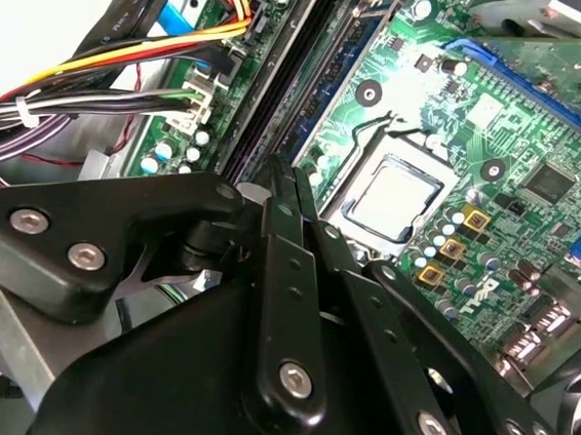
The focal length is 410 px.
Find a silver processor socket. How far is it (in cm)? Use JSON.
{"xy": [397, 185], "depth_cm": 19.5}
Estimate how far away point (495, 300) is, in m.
0.23
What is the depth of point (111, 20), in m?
0.12
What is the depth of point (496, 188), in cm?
20.3
